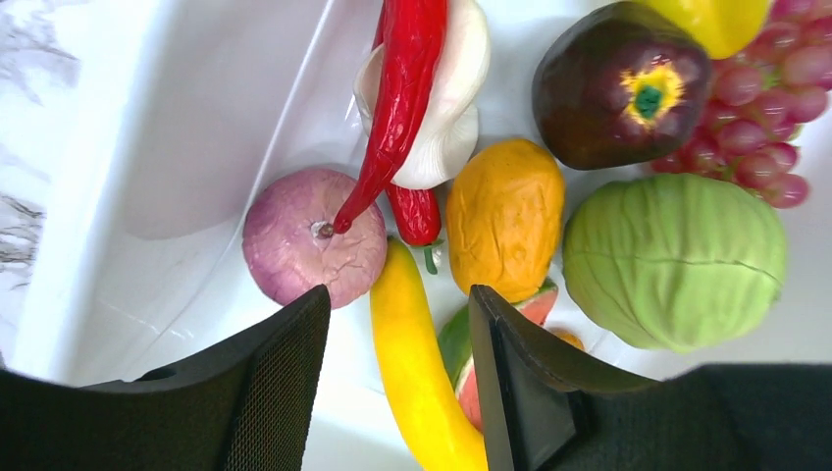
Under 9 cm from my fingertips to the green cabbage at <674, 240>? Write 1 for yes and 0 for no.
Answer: 0
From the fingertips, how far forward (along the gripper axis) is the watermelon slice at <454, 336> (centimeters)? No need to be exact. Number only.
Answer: 4
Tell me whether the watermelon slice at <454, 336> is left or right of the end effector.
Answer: right
